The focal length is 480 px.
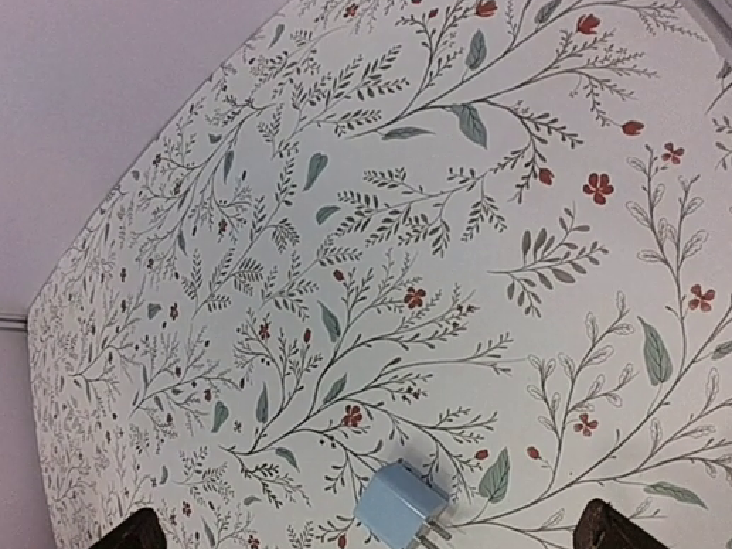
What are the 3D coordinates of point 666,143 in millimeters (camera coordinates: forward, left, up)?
(213, -156, 69)

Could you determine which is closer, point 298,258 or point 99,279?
point 298,258

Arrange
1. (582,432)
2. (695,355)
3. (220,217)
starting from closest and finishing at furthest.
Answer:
1. (695,355)
2. (582,432)
3. (220,217)

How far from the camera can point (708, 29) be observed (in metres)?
0.199

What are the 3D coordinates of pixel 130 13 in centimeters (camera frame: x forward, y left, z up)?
(37.3, 21.9, 24.7)

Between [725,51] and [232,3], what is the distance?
0.409m

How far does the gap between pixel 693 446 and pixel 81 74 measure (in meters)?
0.587

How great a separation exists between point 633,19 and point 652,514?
272 millimetres

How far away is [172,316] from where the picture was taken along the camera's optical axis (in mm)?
463

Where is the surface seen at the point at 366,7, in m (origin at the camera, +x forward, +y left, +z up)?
(0.355, 0.000, 0.218)

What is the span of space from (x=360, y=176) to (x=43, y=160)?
44.1 centimetres

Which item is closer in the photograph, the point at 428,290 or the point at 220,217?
the point at 428,290

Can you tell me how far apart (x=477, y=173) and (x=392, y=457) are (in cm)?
18.3

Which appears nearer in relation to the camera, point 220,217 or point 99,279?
point 220,217

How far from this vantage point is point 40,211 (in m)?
0.590

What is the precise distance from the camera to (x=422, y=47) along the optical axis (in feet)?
1.038

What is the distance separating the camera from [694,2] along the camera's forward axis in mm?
203

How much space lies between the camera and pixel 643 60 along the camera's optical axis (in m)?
0.223

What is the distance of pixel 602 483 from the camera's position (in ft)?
0.697

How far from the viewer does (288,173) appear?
0.381m

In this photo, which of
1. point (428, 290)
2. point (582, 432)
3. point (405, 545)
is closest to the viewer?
point (582, 432)

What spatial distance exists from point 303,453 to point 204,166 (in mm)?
294

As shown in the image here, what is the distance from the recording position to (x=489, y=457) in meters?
0.253
